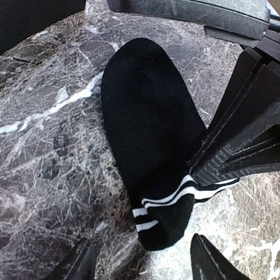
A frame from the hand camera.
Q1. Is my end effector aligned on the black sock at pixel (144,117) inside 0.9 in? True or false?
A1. false

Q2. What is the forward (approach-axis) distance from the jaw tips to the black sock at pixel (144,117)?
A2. 6.9 cm

